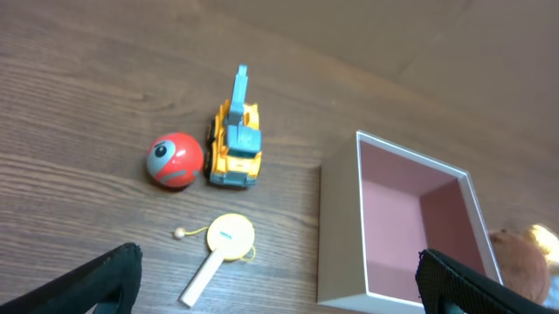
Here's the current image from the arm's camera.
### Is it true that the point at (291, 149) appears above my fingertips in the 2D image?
Yes.

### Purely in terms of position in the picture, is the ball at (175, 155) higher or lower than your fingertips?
In the picture, the ball at (175, 155) appears higher than the fingertips.

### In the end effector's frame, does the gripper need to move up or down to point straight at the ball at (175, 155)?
In the tool frame, the vertical direction toward the ball at (175, 155) is down.

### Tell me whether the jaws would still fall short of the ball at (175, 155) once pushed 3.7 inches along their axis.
Yes

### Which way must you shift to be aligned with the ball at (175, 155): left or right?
Left, that's it.

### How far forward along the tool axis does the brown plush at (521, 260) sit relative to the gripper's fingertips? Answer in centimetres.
Approx. 21.1 centimetres.

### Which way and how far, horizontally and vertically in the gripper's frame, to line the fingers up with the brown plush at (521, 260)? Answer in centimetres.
Move the gripper 32.6 centimetres to the right and 22.0 centimetres down.

